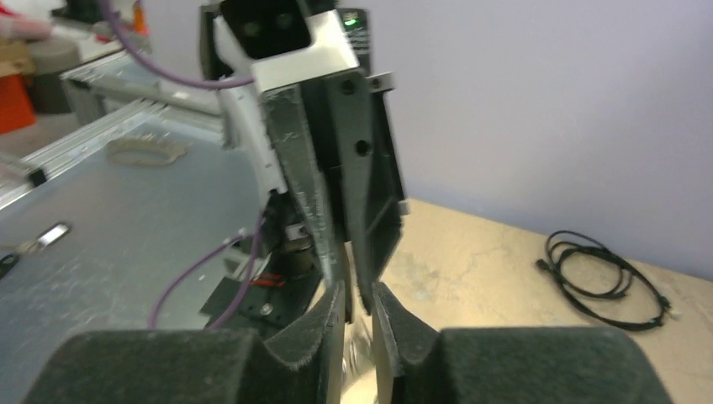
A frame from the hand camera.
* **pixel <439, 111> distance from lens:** 648 mm
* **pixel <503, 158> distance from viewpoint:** 668 mm
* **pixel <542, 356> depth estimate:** 32 mm
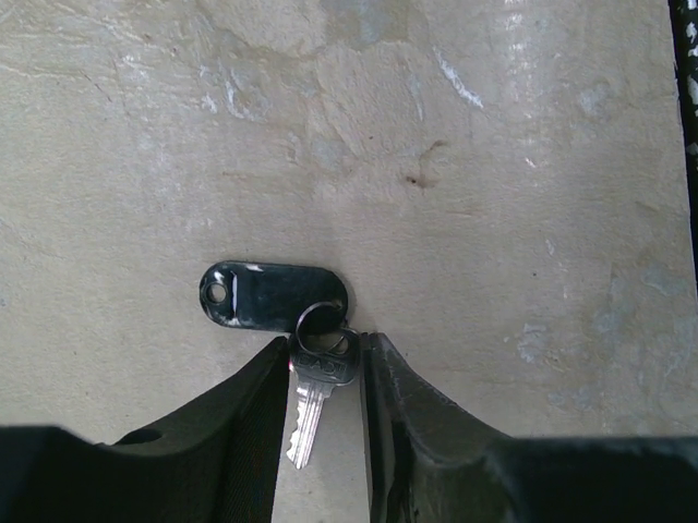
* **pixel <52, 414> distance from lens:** 166 mm
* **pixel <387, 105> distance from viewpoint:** 142 mm
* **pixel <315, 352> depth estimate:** 149 mm
